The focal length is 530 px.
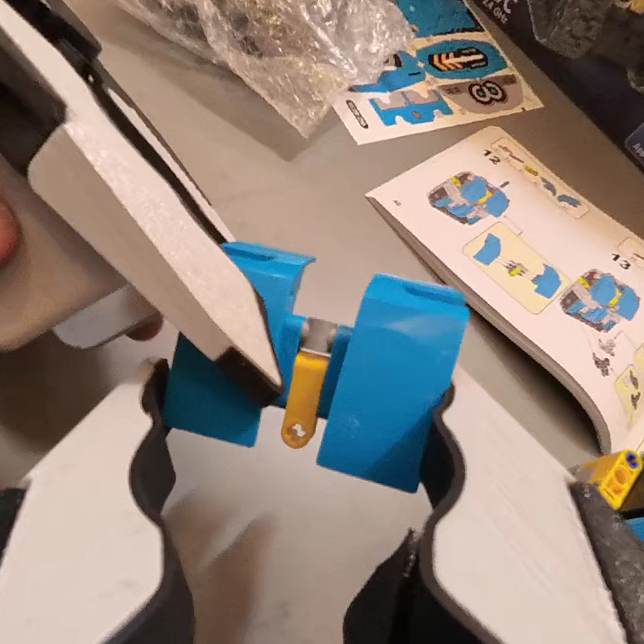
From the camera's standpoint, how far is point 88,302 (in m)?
0.12

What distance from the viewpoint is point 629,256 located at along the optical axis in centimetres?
32.2

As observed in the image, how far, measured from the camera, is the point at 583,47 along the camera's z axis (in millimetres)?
400

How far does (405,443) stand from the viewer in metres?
0.12

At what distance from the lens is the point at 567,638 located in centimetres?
6.0

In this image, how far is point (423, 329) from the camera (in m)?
0.12

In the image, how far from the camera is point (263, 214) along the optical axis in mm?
266
